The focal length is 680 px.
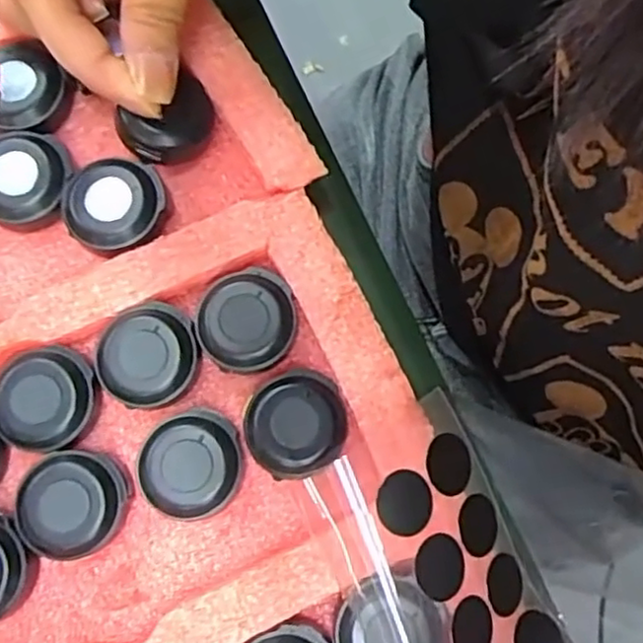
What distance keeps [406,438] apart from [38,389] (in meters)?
0.105

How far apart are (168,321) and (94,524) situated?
5.9cm

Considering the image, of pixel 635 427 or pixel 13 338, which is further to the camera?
pixel 635 427

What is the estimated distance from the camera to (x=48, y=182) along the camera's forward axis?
207 mm

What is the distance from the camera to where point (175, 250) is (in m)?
0.203

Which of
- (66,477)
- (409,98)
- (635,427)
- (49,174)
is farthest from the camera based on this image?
(409,98)

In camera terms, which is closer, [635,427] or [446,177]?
[635,427]

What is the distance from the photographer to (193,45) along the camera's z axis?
21.5cm

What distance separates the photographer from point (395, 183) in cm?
39.1

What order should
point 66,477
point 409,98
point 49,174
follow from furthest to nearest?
point 409,98 → point 49,174 → point 66,477

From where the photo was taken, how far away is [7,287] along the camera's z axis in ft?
0.689

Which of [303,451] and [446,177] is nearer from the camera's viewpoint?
[303,451]

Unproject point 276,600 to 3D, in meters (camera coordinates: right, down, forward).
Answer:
(-0.012, 0.075, 0.183)

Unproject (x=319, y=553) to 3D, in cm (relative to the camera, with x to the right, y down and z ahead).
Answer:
(-0.1, 6.4, 18.7)

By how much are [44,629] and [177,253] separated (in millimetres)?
112

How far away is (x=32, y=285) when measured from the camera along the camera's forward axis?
0.210m

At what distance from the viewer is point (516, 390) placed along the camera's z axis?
276 millimetres

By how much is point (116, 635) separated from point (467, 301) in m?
0.175

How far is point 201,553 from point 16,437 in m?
0.062

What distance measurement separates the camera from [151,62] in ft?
0.634

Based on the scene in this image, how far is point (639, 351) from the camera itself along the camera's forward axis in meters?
0.209

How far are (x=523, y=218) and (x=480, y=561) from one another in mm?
138

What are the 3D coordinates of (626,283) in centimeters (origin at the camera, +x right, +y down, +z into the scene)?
(8.4, -1.0, 18.8)
